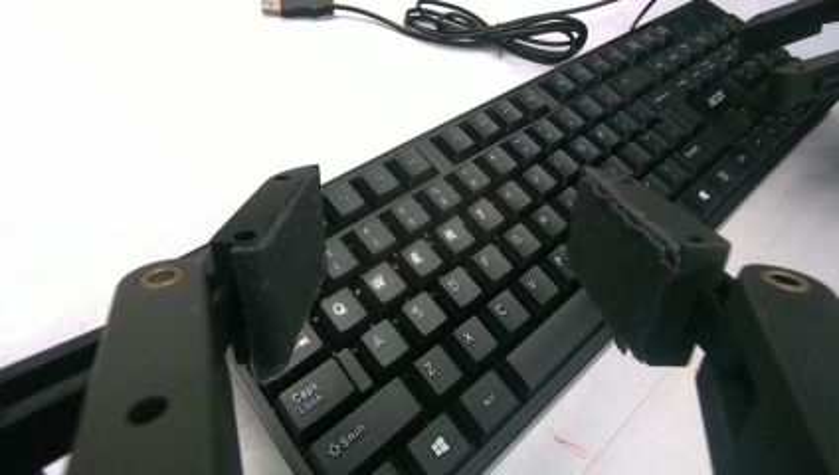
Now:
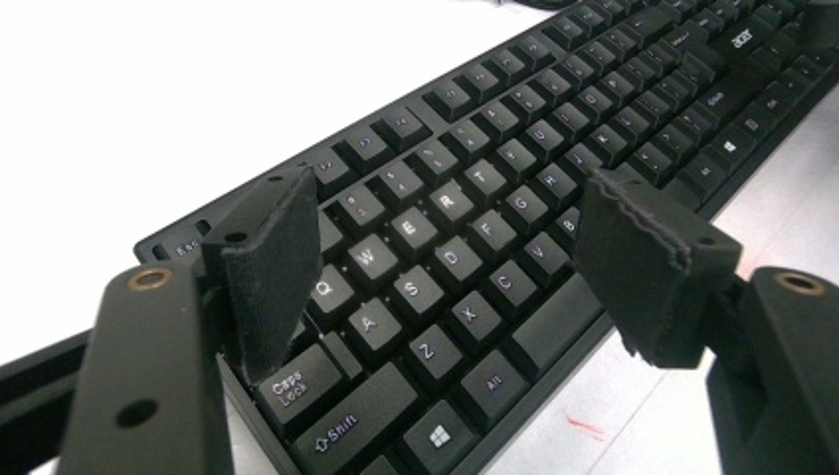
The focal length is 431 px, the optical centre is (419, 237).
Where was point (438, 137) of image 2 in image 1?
[444, 176]
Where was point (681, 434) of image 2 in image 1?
[657, 455]
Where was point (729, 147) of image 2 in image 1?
[703, 195]
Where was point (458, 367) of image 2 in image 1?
[457, 384]
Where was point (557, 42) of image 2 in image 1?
[552, 95]
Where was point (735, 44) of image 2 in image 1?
[710, 103]
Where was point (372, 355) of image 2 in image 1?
[382, 370]
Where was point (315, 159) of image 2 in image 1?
[334, 192]
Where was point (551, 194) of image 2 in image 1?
[543, 232]
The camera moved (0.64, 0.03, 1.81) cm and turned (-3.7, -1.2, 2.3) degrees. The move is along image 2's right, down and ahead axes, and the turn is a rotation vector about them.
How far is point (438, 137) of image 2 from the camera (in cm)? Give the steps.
Same point in image 1: (444, 176)
Lens distortion: small
Without the rotation = (444, 176) rotated by (3.7, 1.2, -2.3) degrees = (450, 146)
Parallax in x = 450 - 438 = 12 px
Pixels from centre = 450 - 419 = 31 px
Depth = (focal length * move right - pixels from centre * move ahead) / parallax = (431 * 0.64 - 31 * 1.81) / 12 = (275.84 - 56.11) / 12 = 219.73 / 12 = 18.3 cm
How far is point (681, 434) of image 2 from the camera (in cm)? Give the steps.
Same point in image 1: (657, 455)
Lens distortion: small
Without the rotation = (657, 455) rotated by (3.7, 1.2, -2.3) degrees = (670, 414)
Parallax in y = 414 - 434 = -20 px
Pixels from centre = 414 - 237 = 177 px
Depth = (focal length * move down - pixels from centre * move ahead) / parallax = (431 * 0.03 - 177 * 1.81) / (-20) = (12.93 - 320.37) / (-20) = -307.44 / (-20) = 15.4 cm
